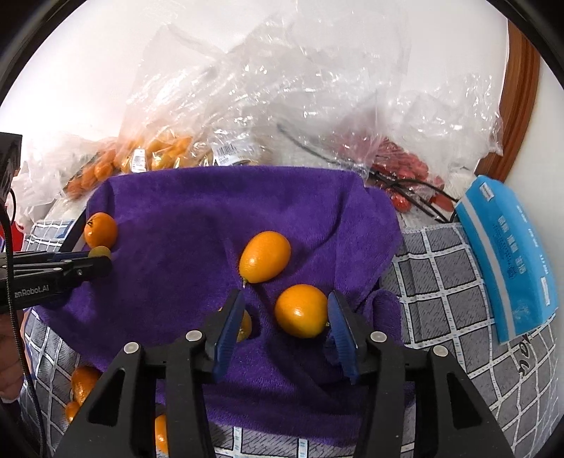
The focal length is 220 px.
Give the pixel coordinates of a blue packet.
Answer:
(508, 254)

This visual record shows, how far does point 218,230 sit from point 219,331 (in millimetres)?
129

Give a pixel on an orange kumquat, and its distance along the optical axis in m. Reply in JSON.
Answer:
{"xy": [301, 310], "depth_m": 0.121}

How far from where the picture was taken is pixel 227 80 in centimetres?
20.2

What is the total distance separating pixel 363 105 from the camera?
0.151 metres

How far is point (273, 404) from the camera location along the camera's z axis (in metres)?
0.103

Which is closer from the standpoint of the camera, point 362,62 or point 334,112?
point 362,62

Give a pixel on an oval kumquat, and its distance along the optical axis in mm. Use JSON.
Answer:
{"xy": [264, 257], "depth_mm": 146}

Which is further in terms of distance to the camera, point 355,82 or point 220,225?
point 220,225

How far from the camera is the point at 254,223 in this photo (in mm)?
196

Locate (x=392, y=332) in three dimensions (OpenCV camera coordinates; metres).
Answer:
(0.060, 0.052, 0.104)

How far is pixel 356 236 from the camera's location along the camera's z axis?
16.2 centimetres

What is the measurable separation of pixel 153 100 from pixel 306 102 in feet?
0.740

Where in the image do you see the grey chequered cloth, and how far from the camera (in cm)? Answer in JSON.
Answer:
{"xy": [441, 282], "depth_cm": 15.1}

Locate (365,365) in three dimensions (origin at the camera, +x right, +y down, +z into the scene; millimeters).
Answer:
(28, 45, 64)

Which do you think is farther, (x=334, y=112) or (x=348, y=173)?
(x=348, y=173)

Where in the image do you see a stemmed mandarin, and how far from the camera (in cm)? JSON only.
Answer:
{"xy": [100, 229], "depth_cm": 16.3}

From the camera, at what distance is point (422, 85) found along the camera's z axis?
22.7 centimetres

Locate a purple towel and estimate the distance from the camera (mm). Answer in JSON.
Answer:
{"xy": [176, 211], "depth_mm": 212}

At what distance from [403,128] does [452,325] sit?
24.7 cm

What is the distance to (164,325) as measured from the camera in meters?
0.138

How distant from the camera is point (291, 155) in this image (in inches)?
8.92

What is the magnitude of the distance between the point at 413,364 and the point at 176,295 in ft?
0.537
